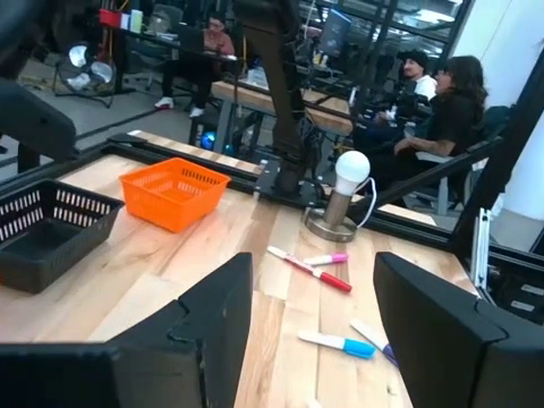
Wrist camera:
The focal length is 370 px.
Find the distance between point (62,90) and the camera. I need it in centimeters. About 389.2 centimeters
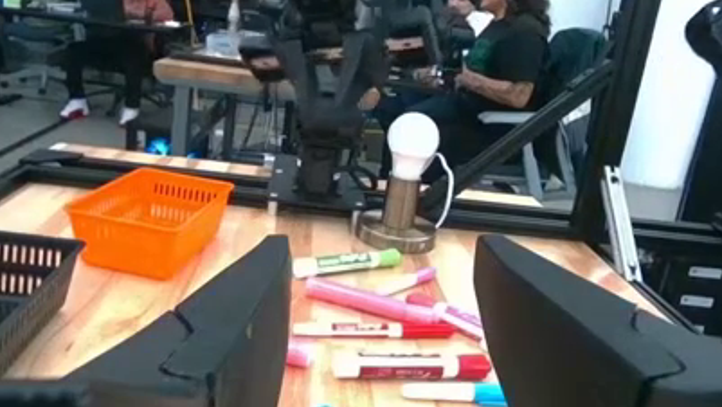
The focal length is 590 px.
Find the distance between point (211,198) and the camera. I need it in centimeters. About 64.7 centimeters
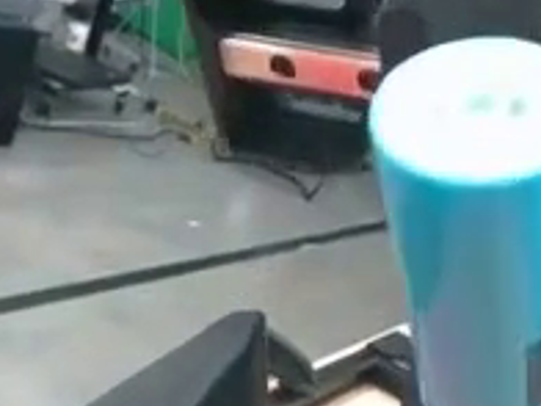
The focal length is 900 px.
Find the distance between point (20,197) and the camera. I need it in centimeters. About 333.4 centimeters
